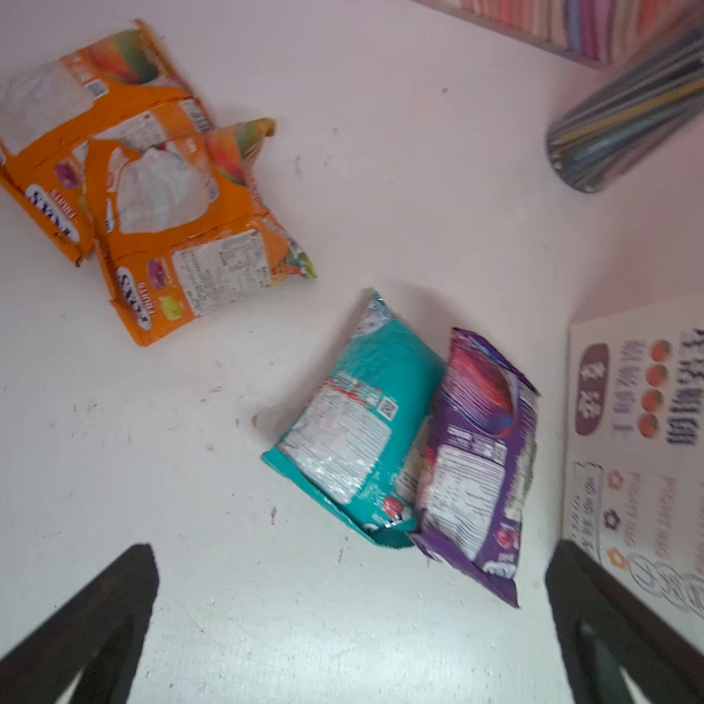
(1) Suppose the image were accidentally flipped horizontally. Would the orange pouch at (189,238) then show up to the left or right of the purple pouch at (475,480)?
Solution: right
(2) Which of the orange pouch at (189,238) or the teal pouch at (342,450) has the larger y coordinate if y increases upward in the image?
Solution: the orange pouch
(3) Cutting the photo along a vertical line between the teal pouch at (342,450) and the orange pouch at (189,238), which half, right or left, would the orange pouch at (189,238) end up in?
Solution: left
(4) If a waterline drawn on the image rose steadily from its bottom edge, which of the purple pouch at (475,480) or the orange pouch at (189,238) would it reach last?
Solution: the orange pouch
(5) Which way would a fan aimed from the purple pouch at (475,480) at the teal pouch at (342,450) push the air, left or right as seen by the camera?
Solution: left
